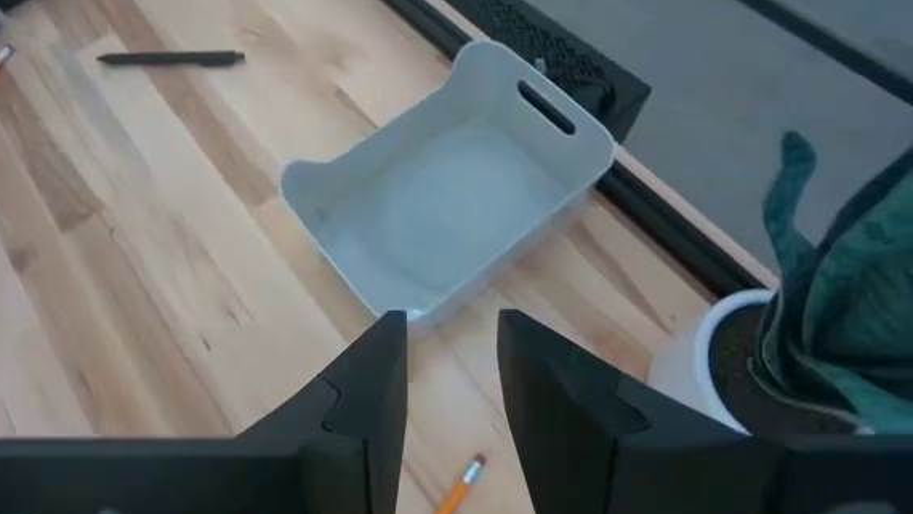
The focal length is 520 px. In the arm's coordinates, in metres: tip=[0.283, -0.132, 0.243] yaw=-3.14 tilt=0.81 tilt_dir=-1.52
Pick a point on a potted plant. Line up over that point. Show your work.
Potted plant: at (790, 364)
Where the gripper would land: (435, 436)
Gap right in the image ≈ 0.160 m
Gap up in the image ≈ 0.021 m
Image right, in the arm's axes = (cos(yaw), sin(yaw)) = (cos(-3.14), sin(-3.14)) = (-1.000, -0.002)
Image up, in the arm's axes = (-sin(yaw), cos(yaw)) = (0.002, -1.000)
Move = gap right × image right + gap up × image up = 0.160 × (-1.000, -0.002) + 0.021 × (0.002, -1.000) = (-0.160, -0.021) m
Target = tip + move = (0.283, -0.132) + (-0.160, -0.021) = (0.123, -0.153) m
Distance to move = √((-0.160)² + (-0.021)²) = 0.161 m
Lined up to begin with (within 0.02 m)? 0.161 ≥ 0.02, so no
